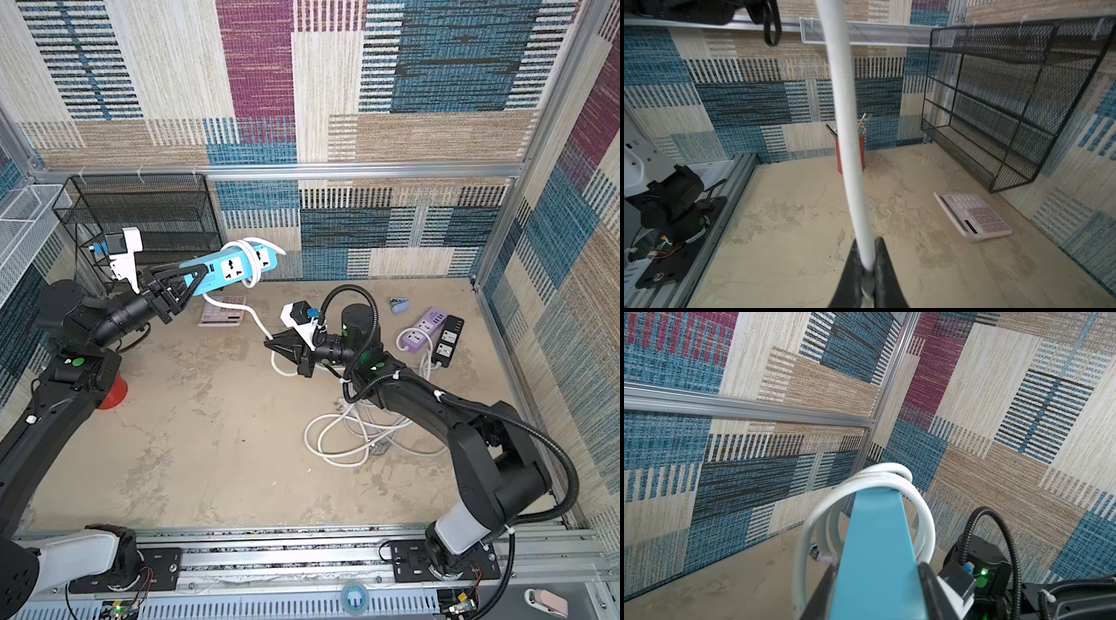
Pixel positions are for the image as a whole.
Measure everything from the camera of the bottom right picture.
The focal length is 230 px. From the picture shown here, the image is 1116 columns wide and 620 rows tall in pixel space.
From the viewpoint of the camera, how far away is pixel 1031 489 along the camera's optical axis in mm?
658

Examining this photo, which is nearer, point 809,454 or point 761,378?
point 761,378

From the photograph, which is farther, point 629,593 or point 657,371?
point 629,593

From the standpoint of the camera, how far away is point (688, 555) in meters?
0.531

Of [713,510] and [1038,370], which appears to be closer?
[713,510]

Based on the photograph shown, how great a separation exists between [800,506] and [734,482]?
11.03 inches

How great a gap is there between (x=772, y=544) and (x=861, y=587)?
26.81 inches

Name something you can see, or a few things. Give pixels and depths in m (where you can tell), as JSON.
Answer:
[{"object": "white cord", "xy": [920, 506]}, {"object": "blue power strip", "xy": [876, 562], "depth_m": 0.107}]

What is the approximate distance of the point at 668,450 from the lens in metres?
0.396

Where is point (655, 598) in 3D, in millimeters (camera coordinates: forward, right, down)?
(476, -408, 234)

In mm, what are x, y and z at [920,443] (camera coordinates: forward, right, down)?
(822, 186, -81)

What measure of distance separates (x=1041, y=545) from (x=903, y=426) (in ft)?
1.806

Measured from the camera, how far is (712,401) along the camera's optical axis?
383 millimetres

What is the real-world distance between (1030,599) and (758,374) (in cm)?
58.6

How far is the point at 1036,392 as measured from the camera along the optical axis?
619mm

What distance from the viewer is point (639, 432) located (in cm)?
35.0

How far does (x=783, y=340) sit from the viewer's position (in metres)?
0.457

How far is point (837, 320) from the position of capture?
54.1 cm
